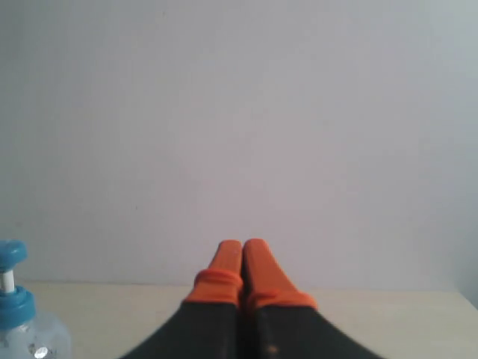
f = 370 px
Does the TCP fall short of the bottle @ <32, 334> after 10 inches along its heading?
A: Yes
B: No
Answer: B
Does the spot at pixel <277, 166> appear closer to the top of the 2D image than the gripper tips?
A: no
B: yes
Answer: B
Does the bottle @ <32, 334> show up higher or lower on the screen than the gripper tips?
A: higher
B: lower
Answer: B
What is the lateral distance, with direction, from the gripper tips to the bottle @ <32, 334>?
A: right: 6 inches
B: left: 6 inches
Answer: B
